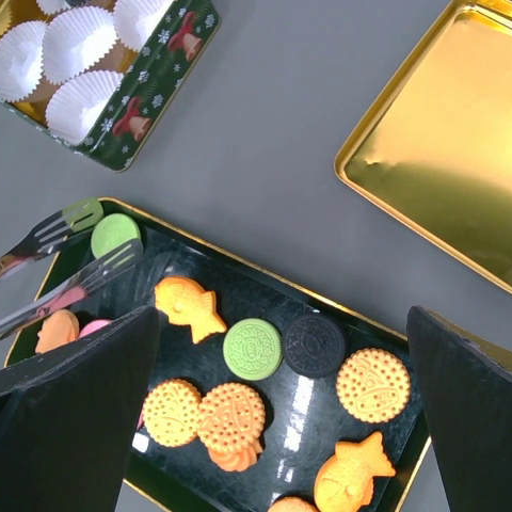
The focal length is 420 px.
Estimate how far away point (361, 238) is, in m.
0.310
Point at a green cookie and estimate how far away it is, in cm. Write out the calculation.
Pixel: (114, 233)
Edges: (105, 216), (118, 246)
Size in the image = √((118 - 105)² + (246 - 216)²) = 33 px
Physical size ≈ 2.8 cm
Depth = focal length × physical size / size in the image = 420 × 2.8 / 33 = 35.6 cm
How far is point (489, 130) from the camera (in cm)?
29.8
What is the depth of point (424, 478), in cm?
27.7
